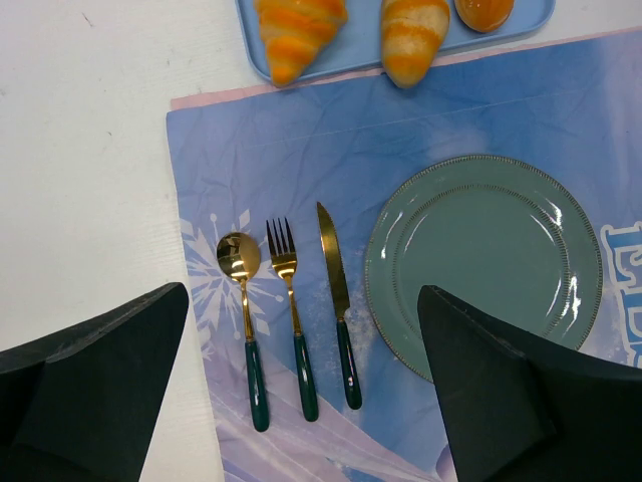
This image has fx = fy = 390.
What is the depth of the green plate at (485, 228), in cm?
36.7
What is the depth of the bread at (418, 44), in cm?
34.3
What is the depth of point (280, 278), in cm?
36.9
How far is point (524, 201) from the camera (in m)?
0.368
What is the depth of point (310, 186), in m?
0.373
